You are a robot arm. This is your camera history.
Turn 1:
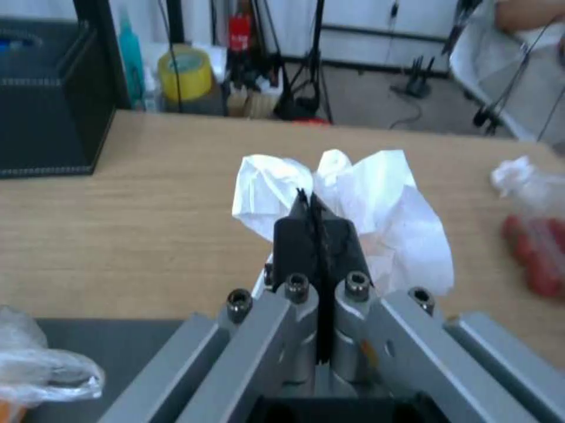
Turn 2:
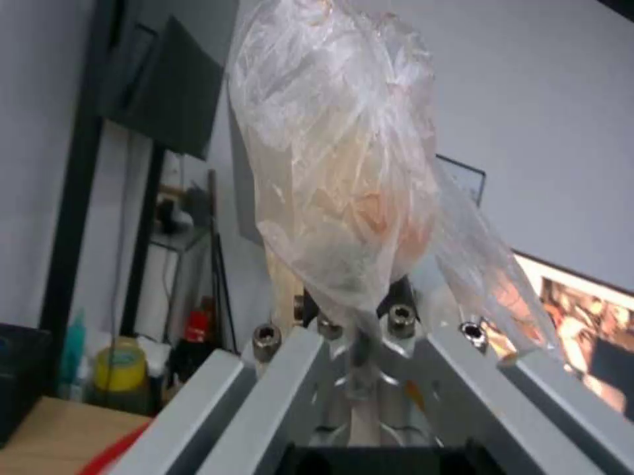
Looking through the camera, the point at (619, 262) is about 308.5 centimetres away.
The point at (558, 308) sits 110.3 centimetres from the camera.
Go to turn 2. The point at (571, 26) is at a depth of 292.4 centimetres.
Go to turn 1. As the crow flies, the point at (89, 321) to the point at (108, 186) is 13.4 centimetres.
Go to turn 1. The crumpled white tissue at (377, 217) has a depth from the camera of 14.8 centimetres.
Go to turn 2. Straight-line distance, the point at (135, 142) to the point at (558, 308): 156.5 centimetres.
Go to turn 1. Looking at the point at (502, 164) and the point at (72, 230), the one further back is the point at (502, 164).
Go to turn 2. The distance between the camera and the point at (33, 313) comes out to 76.3 centimetres.
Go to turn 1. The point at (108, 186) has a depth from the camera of 32.4 centimetres.
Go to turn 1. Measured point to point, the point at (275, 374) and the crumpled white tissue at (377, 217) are 9.4 centimetres apart.
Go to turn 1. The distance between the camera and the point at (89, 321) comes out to 23.1 centimetres.
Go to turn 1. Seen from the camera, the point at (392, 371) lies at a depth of 7.8 centimetres.
